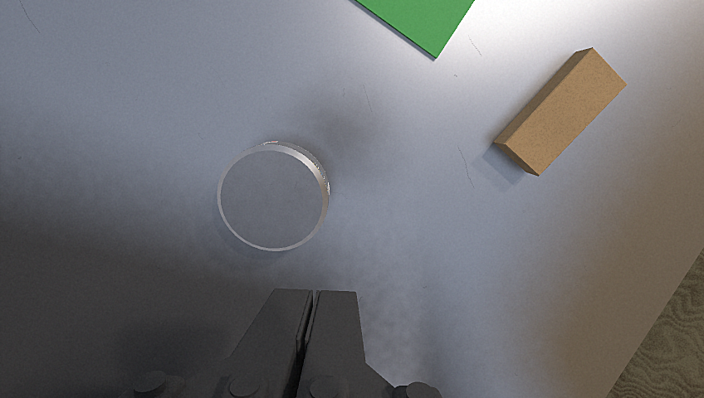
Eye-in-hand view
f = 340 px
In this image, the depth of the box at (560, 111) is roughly 256mm.
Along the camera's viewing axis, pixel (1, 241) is 294mm out.
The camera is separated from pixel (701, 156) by 288mm.
